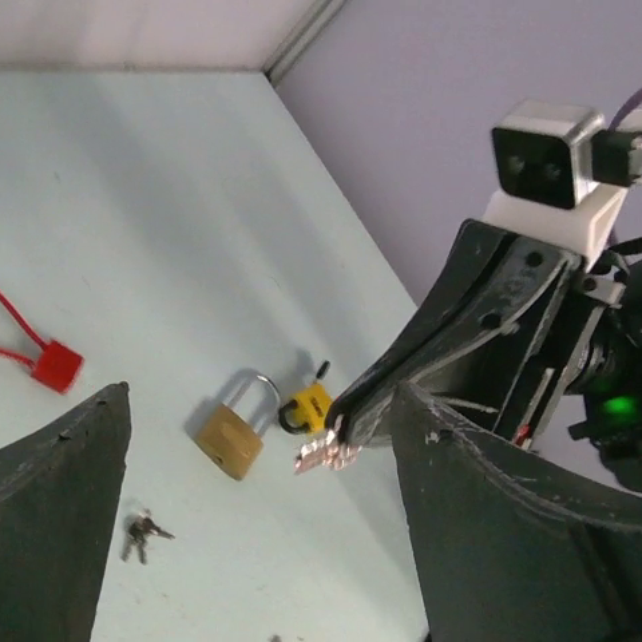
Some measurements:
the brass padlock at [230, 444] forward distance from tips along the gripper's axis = 0.167 metres
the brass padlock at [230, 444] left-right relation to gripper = left
